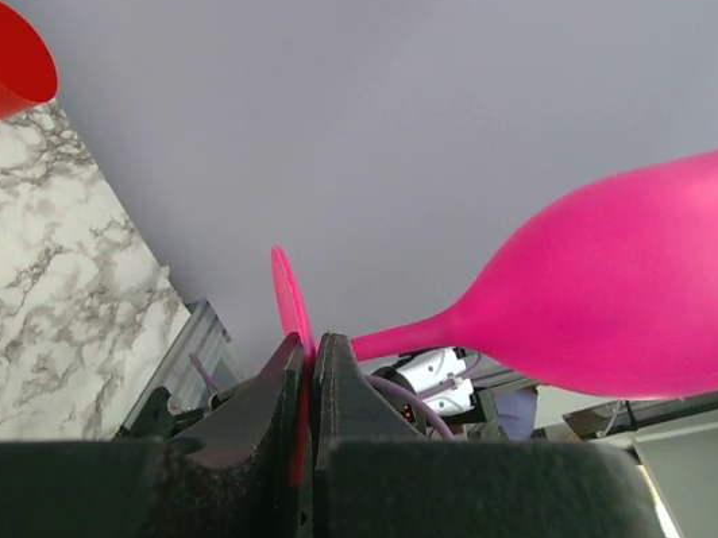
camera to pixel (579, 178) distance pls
about 73.3 centimetres
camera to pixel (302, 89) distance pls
about 70.4 centimetres
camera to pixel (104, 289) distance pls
about 66.5 centimetres
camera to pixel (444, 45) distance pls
about 66.5 centimetres
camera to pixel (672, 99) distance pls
about 67.5 centimetres
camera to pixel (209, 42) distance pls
about 68.4 centimetres
